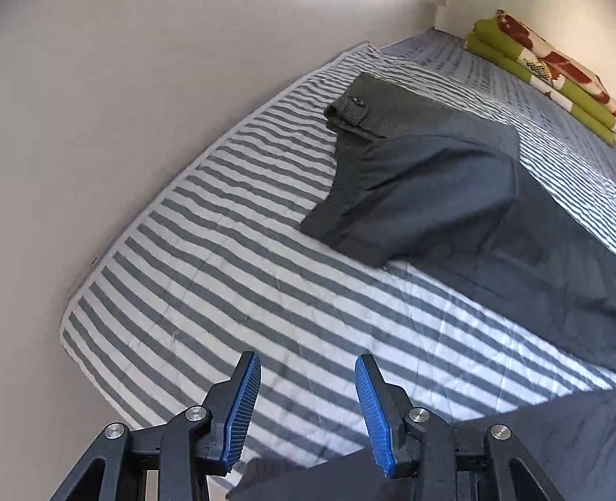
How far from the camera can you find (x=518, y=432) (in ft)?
0.54

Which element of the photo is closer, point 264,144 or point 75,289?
point 75,289

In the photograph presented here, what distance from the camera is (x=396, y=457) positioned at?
2.26 inches

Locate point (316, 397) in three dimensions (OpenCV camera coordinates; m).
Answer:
(0.007, 0.112, 0.197)

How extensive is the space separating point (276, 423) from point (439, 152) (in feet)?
1.02

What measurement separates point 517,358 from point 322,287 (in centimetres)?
20.7

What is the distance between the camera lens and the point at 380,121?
12.41 inches

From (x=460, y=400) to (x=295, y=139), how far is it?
0.36 meters

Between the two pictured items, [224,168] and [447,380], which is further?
[224,168]

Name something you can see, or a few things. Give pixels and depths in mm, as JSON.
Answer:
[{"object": "bed", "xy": [223, 293], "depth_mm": 244}]

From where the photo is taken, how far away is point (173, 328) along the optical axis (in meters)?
0.23

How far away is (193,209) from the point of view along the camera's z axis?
299mm

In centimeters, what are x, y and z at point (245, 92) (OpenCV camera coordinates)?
(-9.9, -26.1, 40.6)

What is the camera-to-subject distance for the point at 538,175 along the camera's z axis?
0.38 meters

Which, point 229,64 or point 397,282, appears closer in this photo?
point 397,282

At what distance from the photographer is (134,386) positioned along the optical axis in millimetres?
193

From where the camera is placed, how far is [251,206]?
0.980ft

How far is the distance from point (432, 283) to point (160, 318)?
0.844 feet
